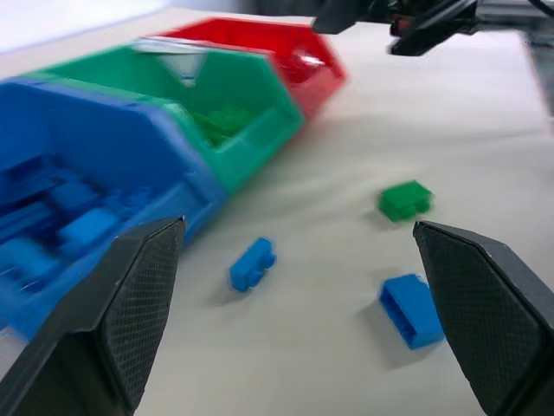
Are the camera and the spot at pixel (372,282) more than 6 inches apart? yes
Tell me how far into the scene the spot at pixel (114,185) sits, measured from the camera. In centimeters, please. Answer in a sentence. The spot at pixel (114,185) appears at a camera distance of 24.3 centimeters.
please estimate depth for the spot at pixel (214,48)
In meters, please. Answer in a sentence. The estimated depth of the spot at pixel (214,48) from the camera is 0.304 meters.
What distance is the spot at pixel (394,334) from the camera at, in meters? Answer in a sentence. Along the camera's viewing axis, the spot at pixel (394,334) is 0.160 meters out.
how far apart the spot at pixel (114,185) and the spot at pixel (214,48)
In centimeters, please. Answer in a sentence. The distance of the spot at pixel (114,185) from the spot at pixel (214,48) is about 15.3 centimeters.
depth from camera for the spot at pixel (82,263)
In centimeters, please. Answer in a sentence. The spot at pixel (82,263) is at a depth of 14.2 centimeters.
